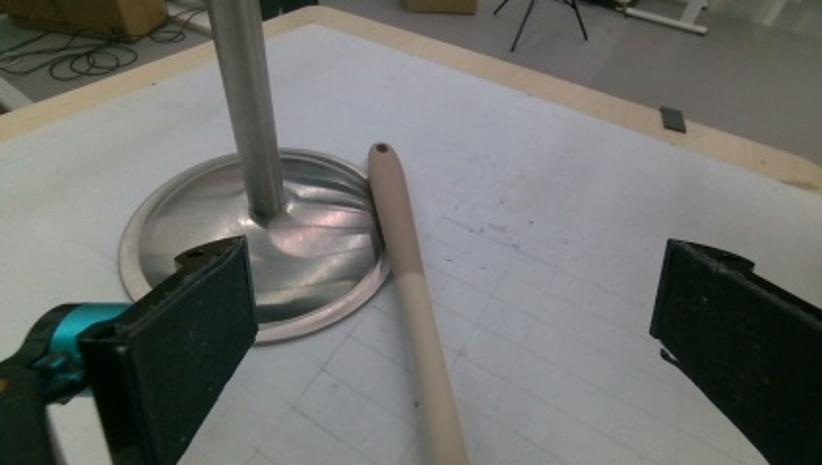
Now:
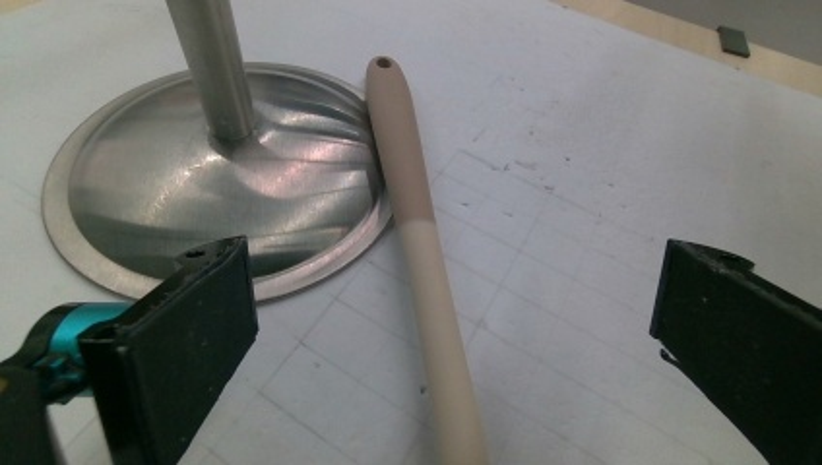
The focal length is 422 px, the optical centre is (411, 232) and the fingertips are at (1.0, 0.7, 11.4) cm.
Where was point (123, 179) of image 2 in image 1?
[182, 245]
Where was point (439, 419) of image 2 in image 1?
[428, 424]
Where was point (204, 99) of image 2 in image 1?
[246, 173]
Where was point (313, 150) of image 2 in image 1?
[328, 217]
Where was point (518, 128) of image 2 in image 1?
[491, 198]
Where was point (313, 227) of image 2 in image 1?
[330, 280]
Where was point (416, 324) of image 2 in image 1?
[411, 353]
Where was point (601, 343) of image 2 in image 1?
[557, 367]
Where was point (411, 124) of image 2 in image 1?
[405, 198]
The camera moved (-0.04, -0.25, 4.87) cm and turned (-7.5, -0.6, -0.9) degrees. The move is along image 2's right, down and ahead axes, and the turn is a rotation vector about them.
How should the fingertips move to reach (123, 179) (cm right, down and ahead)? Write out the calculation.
Match in image 1: (182, 245)
Lens distortion: small
With the camera's turn undone = (182, 245) rotated by (7.5, 0.6, 0.9) degrees = (187, 186)
Shift in x = 187 - 123 = 64 px
Pixels from centre = 187 - 411 = -224 px
Depth = (focal length * move right - pixels from centre * move ahead) / shift = (422 * (-0.04) - (-224) * 4.87) / 64 = (-16.88 - (-1090.88)) / 64 = 1074 / 64 = 16.8 cm
Right of the camera = (x - centre x) * depth / focal length = (123 - 411) * 16.8 / 422 = -11.5 cm
Down from the camera = (y - centre y) * depth / focal length = (179 - 232) * 16.8 / 422 = -2.1 cm
From the fingertips = (right, down, depth) - fingertips = (-11.5, -2.1, 16.8) - (1.0, 0.7, 11.4) = (-12.5, -2.8, 5.4) cm
Between the fingers? no
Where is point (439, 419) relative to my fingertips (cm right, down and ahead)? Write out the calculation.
Match in image 1: (428, 424)
Lens distortion: small
With the camera's turn undone = (428, 424) rotated by (7.5, 0.6, 0.9) degrees = (429, 361)
Shift in y = 361 - 419 = -58 px
Pixels from centre = 361 - 232 = 129 px
Depth = (focal length * move down - pixels from centre * move ahead) / shift = (422 * (-0.25) - 129 * 4.87) / (-58) = (-105.5 - 628.23) / (-58) = -733.73 / (-58) = 12.7 cm
Right of the camera = (x - centre x) * depth / focal length = (439 - 411) * 12.7 / 422 = 0.8 cm
Down from the camera = (y - centre y) * depth / focal length = (419 - 232) * 12.7 / 422 = 5.6 cm
From the fingertips = (right, down, depth) - fingertips = (0.8, 5.6, 12.7) - (1.0, 0.7, 11.4) = (-0.2, 4.9, 1.3) cm
Between the fingers? no
